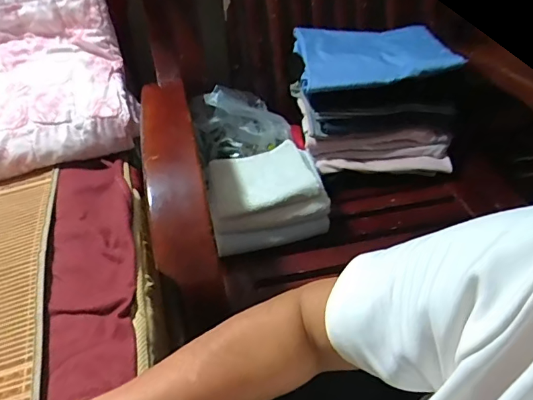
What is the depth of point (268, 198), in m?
0.747
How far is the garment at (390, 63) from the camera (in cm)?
86.1
